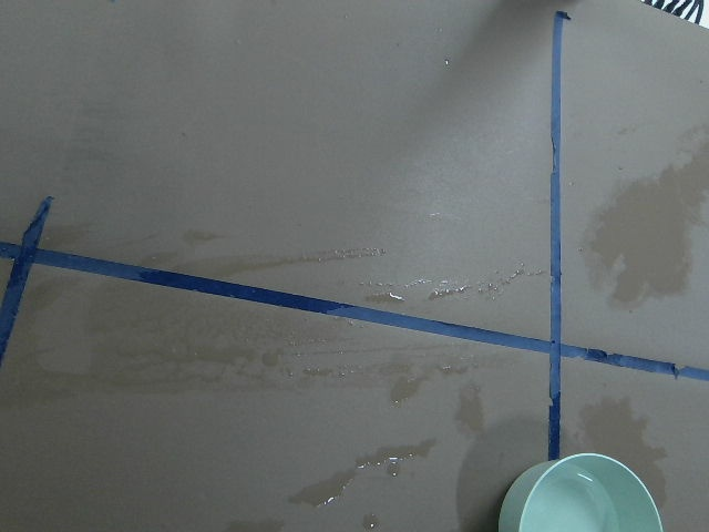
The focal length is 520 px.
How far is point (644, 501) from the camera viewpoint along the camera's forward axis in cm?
37.4

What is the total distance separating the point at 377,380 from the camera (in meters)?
0.378

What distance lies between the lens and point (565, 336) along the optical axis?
1.421 ft

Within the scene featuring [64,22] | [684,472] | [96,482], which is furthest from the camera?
[684,472]

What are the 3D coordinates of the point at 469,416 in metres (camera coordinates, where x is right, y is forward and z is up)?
(0.087, 0.392, -0.112)

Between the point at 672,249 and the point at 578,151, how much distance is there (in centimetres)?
13.1

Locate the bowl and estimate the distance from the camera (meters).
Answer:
[582,501], 0.396 meters

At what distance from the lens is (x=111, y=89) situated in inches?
14.56

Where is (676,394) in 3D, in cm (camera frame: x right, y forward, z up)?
(28.3, 45.2, -11.0)

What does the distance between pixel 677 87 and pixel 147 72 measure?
0.525 meters

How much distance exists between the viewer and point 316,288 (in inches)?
14.96

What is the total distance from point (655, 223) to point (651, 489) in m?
0.239

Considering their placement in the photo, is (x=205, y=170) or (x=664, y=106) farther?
(x=664, y=106)

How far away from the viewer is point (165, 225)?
35.9 centimetres

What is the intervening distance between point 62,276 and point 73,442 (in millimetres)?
104

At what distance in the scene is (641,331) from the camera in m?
0.457

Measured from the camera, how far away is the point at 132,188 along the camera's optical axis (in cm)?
35.8

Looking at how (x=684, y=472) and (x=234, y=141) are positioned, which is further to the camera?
(x=684, y=472)
